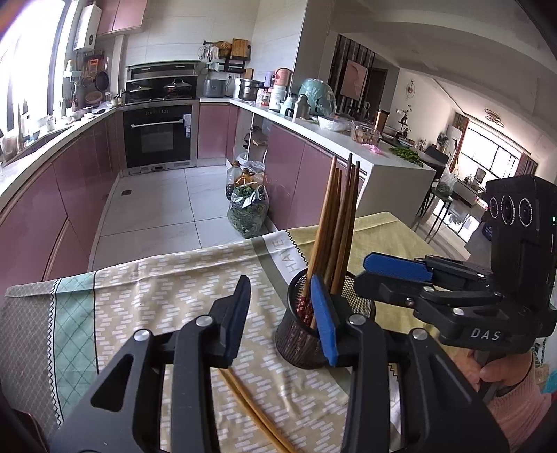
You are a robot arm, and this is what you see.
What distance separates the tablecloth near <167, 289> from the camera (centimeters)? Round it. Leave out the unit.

26

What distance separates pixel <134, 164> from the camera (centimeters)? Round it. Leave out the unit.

187

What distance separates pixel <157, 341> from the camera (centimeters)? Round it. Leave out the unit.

6

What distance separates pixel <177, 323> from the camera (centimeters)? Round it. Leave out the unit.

23

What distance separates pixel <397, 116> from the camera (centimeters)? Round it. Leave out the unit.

375

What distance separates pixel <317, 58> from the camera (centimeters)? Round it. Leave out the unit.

142

